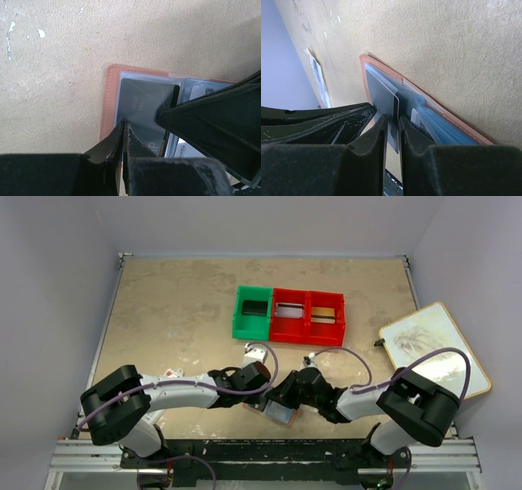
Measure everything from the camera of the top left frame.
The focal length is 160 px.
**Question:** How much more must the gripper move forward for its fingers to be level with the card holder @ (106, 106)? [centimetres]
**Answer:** 1.5 centimetres.

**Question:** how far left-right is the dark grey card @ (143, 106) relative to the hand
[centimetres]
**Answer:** 1.8 centimetres right.

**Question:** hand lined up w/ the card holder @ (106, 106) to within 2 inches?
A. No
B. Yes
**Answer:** B.

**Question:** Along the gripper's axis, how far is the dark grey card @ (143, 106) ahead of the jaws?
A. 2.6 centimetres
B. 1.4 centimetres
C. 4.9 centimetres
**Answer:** B.

